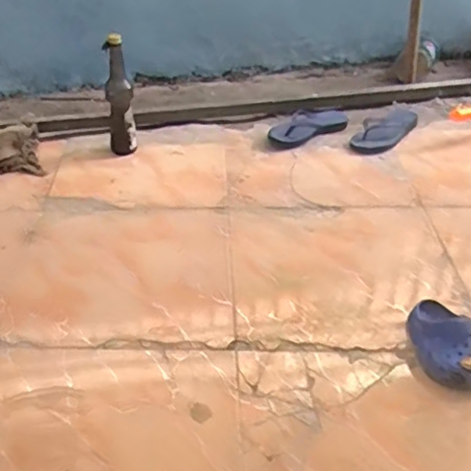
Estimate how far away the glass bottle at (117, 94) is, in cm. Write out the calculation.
Edges: (115, 32), (123, 155)
Actual size: about 28.4 cm
Size in pixels = sqrt((123 - 115)^2 + (155 - 32)^2) = 123 px
Focal length: about 600 px
Depth = focal length * actual size / size in pixels = 600 * 28.4 / 123 = 138.5 cm
